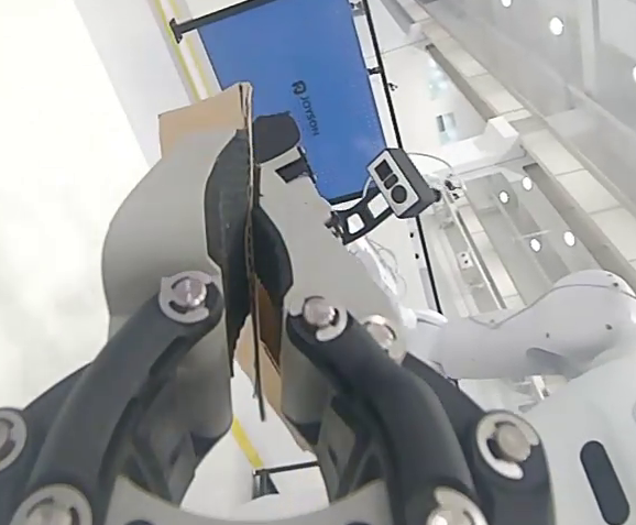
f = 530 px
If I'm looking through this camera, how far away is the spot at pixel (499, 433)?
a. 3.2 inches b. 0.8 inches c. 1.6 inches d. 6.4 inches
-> a
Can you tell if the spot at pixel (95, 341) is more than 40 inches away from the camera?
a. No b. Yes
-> a
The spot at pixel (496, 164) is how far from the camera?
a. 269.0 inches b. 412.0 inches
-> a
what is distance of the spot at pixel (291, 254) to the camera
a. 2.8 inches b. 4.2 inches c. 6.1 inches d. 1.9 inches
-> b
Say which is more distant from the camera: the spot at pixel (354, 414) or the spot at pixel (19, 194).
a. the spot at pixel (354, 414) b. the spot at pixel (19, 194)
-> b
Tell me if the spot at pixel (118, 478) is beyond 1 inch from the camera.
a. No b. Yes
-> b
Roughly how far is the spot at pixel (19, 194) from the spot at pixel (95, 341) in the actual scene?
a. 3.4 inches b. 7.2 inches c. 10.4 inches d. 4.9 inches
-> b
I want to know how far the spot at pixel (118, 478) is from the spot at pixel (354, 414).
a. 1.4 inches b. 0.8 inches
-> a
